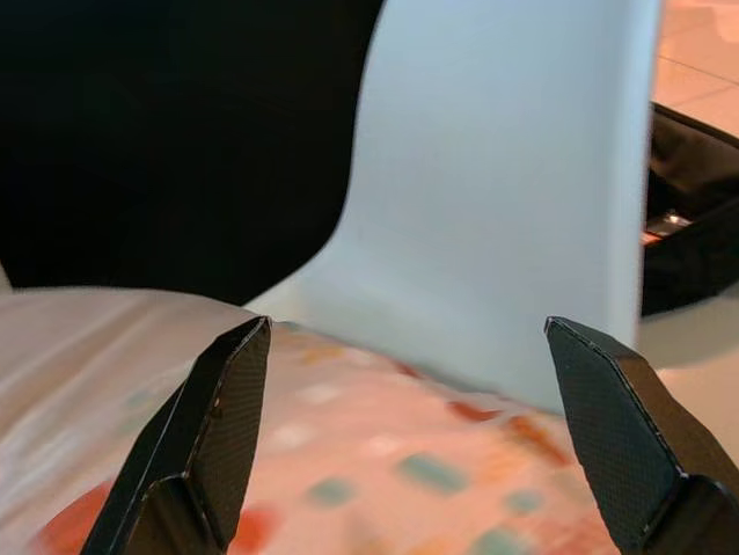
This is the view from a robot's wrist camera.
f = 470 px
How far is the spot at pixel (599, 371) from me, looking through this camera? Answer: It's roughly 9.0 cm from the lens.
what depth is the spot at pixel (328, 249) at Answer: Roughly 60.8 cm from the viewpoint.
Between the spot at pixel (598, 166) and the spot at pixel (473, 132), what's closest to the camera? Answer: The spot at pixel (598, 166), I think.
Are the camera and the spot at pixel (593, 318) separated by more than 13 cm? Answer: yes
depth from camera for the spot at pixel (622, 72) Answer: Depth: 24.9 cm.
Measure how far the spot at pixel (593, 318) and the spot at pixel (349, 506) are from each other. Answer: Straight line: 18.3 cm.
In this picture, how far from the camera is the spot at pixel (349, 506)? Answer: Roughly 20.3 cm from the viewpoint.
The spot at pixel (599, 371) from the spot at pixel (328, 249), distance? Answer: About 53.0 cm, straight-line.
